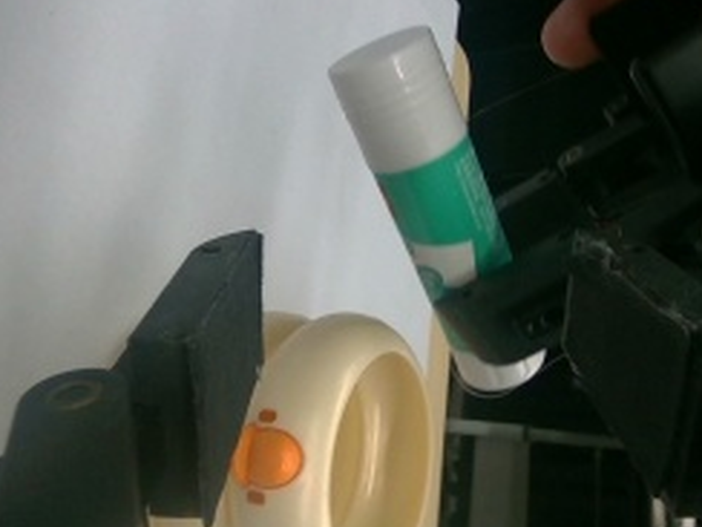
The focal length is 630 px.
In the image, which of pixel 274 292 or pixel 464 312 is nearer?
pixel 464 312

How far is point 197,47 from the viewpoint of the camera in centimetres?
28.0

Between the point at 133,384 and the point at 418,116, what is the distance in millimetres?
86

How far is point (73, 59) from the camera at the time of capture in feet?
0.740

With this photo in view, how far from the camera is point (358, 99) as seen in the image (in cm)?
13.4

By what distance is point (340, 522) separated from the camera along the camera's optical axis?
0.832 feet

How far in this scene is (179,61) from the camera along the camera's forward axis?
0.887ft

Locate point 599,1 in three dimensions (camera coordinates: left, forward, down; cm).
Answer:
(-6.2, 15.3, -6.6)

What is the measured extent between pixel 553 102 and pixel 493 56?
175 millimetres

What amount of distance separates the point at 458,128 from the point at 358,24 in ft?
0.969

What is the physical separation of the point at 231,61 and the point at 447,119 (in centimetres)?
19.2

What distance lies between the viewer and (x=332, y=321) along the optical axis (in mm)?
214

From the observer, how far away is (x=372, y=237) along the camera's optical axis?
41.5 centimetres

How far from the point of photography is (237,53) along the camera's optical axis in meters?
0.303

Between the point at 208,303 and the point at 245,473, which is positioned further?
the point at 245,473

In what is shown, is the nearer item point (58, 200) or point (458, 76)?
point (58, 200)

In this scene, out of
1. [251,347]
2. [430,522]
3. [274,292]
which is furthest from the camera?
[430,522]

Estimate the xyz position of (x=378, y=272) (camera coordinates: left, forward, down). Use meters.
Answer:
(-0.019, 0.421, 0.005)

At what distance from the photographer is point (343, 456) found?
10.38 inches

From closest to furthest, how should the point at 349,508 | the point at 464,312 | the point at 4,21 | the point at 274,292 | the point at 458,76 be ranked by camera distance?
the point at 464,312
the point at 4,21
the point at 349,508
the point at 274,292
the point at 458,76

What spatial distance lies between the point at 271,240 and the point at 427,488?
0.144 metres

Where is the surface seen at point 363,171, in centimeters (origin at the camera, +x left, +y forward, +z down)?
(-0.9, 40.8, -6.0)

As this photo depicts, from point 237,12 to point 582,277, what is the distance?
0.263m
